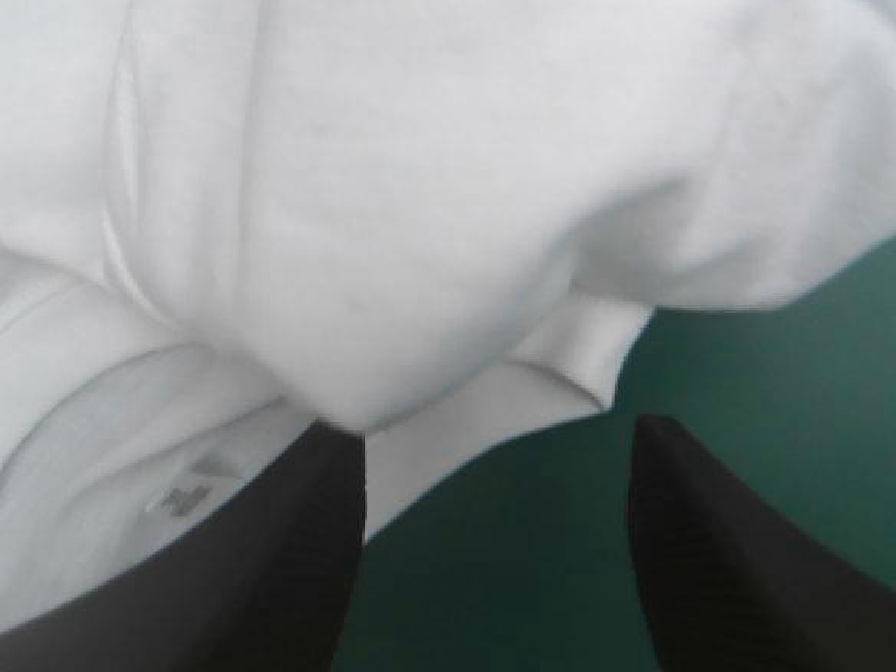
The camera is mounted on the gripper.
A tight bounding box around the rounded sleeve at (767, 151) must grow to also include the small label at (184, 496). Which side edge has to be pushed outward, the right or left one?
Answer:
left
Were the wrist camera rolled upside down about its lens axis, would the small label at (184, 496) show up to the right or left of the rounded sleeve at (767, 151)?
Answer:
right
